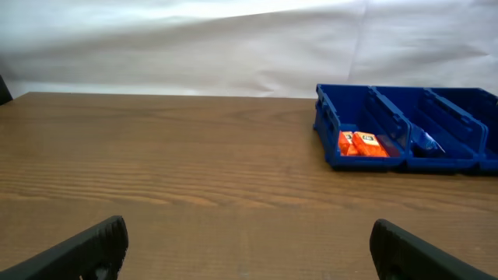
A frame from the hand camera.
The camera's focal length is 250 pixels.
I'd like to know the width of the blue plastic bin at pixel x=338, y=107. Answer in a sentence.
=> I'd say 14.9 cm.
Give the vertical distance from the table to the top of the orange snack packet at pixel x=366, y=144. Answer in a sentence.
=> It reaches 3.9 cm.
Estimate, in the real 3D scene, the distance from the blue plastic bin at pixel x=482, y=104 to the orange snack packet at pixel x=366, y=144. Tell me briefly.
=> 23.8 cm or so.
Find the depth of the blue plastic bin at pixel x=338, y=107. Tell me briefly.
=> 47.9 cm, roughly.
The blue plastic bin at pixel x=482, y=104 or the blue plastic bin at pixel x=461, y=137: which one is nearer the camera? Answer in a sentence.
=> The blue plastic bin at pixel x=461, y=137 is closer to the camera.
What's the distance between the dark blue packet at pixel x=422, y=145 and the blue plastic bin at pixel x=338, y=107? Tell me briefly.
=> Approximately 15.0 cm.
